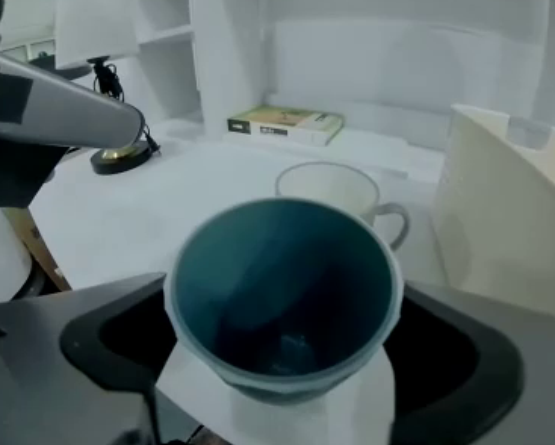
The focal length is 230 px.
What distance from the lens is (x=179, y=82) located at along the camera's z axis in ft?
1.943

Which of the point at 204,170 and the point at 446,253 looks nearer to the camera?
the point at 446,253

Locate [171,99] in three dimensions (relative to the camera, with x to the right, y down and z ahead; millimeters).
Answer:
(-333, -365, 598)

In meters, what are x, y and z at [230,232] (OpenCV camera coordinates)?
(-0.019, 0.004, 0.092)

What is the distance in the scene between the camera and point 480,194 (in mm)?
149

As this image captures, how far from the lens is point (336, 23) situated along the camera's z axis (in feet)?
1.302

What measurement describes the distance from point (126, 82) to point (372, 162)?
2.089 ft

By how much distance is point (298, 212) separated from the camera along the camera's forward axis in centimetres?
9.7

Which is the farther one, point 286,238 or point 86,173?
point 86,173

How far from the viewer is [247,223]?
95 mm

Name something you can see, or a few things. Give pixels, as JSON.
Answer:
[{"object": "teal cup", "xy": [282, 292]}]

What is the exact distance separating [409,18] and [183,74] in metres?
0.655

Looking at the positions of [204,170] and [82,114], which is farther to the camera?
[204,170]

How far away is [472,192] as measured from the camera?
6.39 inches

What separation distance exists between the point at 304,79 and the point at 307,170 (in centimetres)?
46.5

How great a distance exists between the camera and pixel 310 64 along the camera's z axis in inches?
19.18

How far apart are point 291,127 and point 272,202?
15.09 inches

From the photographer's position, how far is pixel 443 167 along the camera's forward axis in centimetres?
23.5
